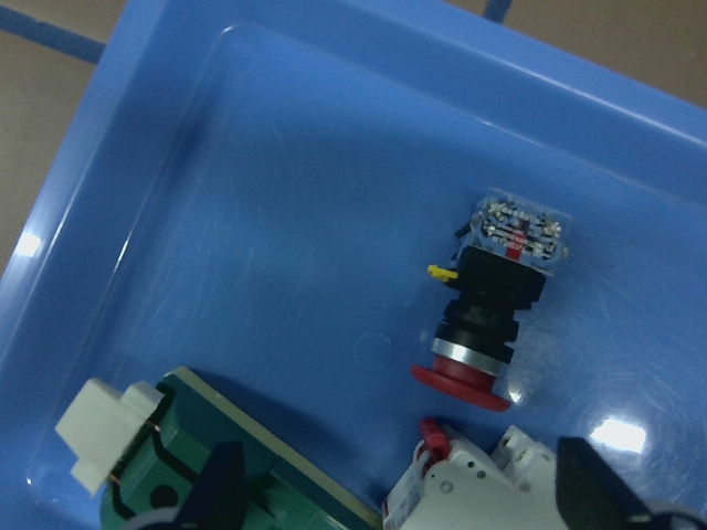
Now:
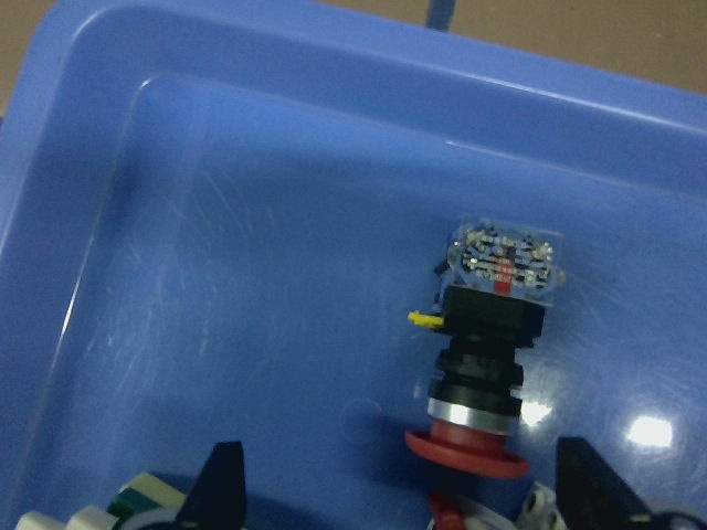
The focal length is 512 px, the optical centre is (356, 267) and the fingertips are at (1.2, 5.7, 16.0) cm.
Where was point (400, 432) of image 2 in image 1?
[405, 364]
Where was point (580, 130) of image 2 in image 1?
[603, 129]
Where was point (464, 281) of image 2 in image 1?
[481, 243]
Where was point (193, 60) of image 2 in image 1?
[271, 14]
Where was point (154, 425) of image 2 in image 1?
[195, 331]
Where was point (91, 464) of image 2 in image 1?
[140, 352]
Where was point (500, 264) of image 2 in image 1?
[515, 234]
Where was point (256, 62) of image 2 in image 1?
[328, 26]
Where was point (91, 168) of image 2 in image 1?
[168, 106]
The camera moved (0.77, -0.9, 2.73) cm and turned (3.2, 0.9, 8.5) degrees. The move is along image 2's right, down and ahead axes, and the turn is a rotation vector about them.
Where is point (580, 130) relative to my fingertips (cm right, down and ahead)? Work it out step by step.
Same point in image 1: (603, 129)
Lens distortion: small
Corrected for the turn = (603, 129) rotated by (-3.2, -0.9, -8.5) degrees = (569, 127)
Disparity in x = 569 - 580 = -11 px
Pixels from centre = 569 - 356 = 213 px
Depth = (focal length × move right - pixels from centre × move ahead) / disparity = (512 × 0.77 - 213 × 2.73) / (-11) = (394.24 - 581.49) / (-11) = -187.25 / (-11) = 17.0 cm
Right of the camera = (x - centre x) × depth / focal length = (580 - 356) × 17.0 / 512 = 7.4 cm
Down from the camera = (y - centre y) × depth / focal length = (130 - 267) × 17.0 / 512 = -4.5 cm
Offset = (right, down, depth) - fingertips = (7.4, -4.5, 17.0) - (1.2, 5.7, 16.0) = (6.2, -10.2, 1.0) cm
Between the fingers? no
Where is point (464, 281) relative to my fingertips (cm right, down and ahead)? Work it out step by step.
Same point in image 1: (481, 243)
Lens distortion: small
Corrected for the turn = (481, 243) rotated by (-3.2, -0.9, -8.5) degrees = (470, 254)
Disparity in y = 254 - 281 = -27 px
Pixels from centre = 254 - 267 = -13 px
Depth = (focal length × move down - pixels from centre × move ahead) / disparity = (512 × (-0.9) - (-13) × 2.73) / (-27) = (-460.8 - (-35.49)) / (-27) = -425.31 / (-27) = 15.8 cm
Right of the camera = (x - centre x) × depth / focal length = (464 - 356) × 15.8 / 512 = 3.3 cm
Down from the camera = (y - centre y) × depth / focal length = (281 - 267) × 15.8 / 512 = 0.4 cm
Offset = (right, down, depth) - fingertips = (3.3, 0.4, 15.8) - (1.2, 5.7, 16.0) = (2.1, -5.3, -0.2) cm
Between the fingers? no
